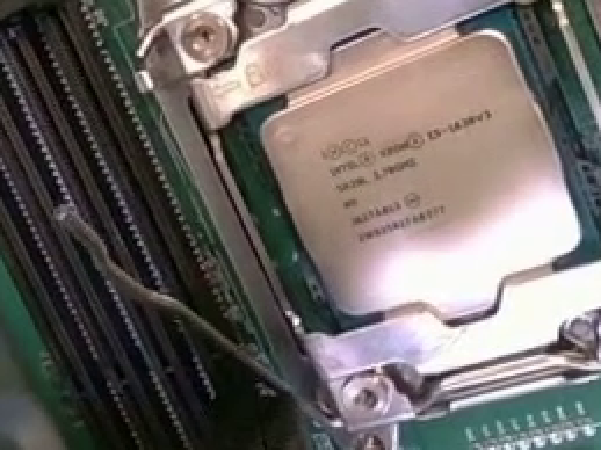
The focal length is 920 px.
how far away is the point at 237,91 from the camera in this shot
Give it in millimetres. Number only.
153

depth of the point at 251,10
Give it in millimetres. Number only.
152

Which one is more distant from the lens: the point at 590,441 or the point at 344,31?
point at 590,441

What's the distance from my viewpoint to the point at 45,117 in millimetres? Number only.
166

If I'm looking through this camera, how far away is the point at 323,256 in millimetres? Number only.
160

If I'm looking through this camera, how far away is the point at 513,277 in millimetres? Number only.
156

